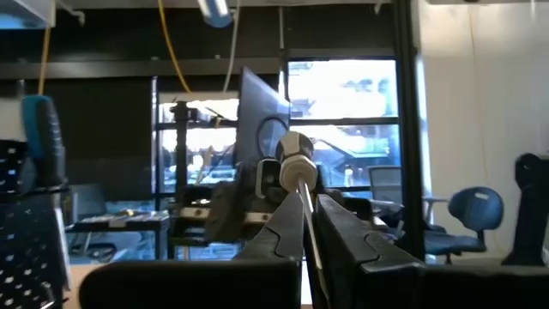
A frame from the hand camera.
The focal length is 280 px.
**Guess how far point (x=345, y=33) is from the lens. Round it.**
roughly 325 centimeters

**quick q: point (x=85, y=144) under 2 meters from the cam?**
no

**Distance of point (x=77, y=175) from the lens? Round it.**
roughly 304 centimeters

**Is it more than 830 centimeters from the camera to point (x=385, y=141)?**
no

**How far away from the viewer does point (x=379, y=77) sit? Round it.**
roughly 331 centimeters

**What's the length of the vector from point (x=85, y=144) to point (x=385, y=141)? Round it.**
roughly 347 centimeters

